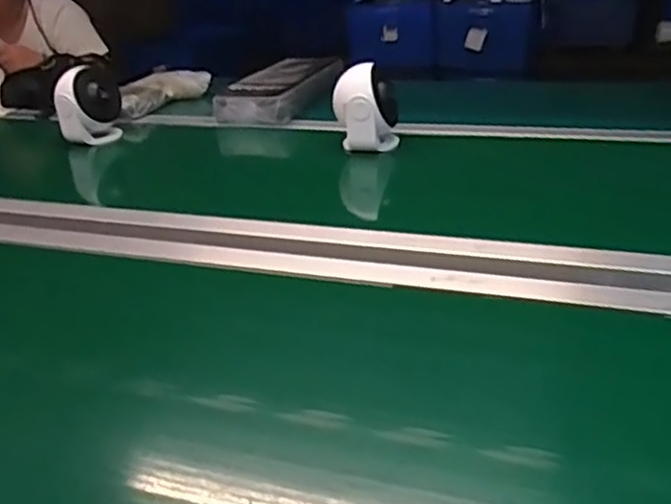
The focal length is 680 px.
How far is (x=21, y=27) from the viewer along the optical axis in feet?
5.37

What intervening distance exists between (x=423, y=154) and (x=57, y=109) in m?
0.63

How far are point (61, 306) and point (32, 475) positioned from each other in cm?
25.8

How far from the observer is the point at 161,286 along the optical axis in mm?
948

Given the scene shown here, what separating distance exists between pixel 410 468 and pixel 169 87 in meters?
1.12

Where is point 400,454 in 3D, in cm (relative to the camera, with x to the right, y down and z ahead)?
(4.6, 14.3, 48.2)

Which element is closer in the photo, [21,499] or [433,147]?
[21,499]

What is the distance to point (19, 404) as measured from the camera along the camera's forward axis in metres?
0.92

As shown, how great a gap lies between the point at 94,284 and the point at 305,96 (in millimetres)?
574

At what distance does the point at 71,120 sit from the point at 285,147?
371 mm

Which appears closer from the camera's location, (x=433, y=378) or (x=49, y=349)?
(x=49, y=349)

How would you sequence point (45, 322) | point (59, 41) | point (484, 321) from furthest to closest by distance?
point (59, 41) → point (484, 321) → point (45, 322)

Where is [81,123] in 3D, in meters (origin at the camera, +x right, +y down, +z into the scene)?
(-0.431, -0.219, 1.158)

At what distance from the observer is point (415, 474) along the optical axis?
0.47m

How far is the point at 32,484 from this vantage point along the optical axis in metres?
0.96

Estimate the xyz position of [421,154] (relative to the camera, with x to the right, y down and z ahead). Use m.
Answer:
(0.146, -0.164, 1.151)

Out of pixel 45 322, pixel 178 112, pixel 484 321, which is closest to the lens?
pixel 45 322

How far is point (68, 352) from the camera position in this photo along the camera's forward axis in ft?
3.00

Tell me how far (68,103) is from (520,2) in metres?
2.09

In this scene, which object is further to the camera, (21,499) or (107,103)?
(107,103)

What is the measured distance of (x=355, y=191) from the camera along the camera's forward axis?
44.69 inches

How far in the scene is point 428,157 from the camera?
1.16 meters

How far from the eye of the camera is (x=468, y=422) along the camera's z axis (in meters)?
1.17
